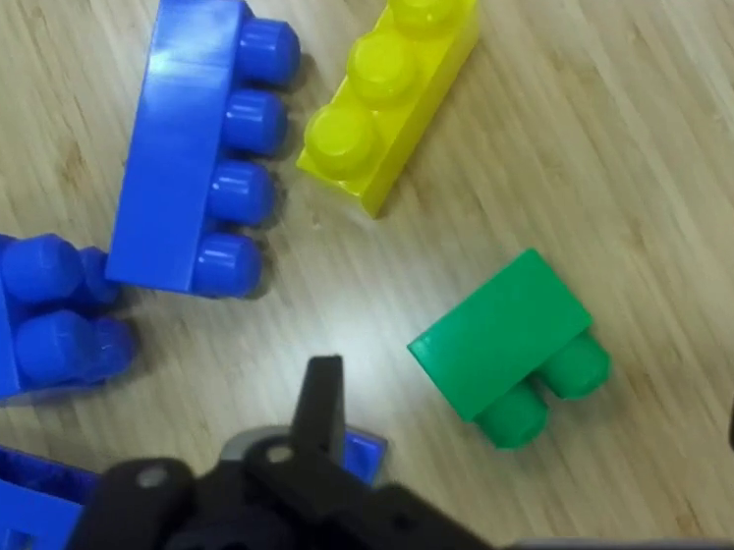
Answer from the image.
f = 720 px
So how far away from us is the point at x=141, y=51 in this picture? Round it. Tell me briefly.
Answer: About 35cm.
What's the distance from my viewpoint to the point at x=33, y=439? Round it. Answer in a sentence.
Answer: The camera is 35cm from the point at x=33, y=439.
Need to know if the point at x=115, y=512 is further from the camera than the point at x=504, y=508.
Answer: No
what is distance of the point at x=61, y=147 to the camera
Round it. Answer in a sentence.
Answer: It's 35cm away.
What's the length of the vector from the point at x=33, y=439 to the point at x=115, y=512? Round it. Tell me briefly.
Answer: approx 28cm
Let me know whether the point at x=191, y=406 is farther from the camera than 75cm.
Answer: No
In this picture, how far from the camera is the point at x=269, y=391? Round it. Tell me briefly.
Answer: About 33cm.
